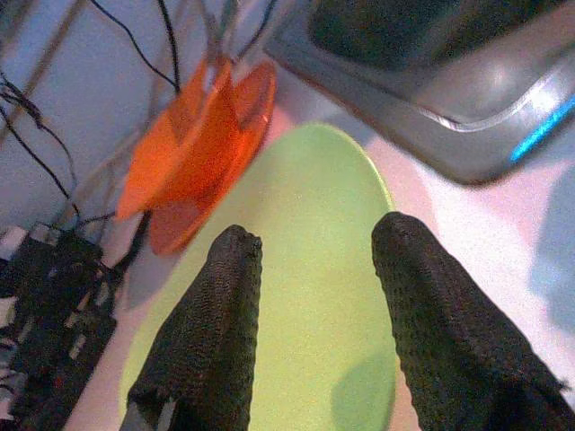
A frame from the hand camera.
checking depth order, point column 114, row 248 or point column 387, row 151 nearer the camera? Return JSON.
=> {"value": "point column 387, row 151"}
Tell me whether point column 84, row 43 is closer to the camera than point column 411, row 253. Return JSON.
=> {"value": false}
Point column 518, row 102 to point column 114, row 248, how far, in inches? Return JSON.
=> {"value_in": 21.5}
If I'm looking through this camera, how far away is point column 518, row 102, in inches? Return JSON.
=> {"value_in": 6.1}
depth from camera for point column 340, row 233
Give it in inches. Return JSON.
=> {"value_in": 7.5}
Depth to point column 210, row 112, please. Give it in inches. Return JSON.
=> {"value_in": 11.5}
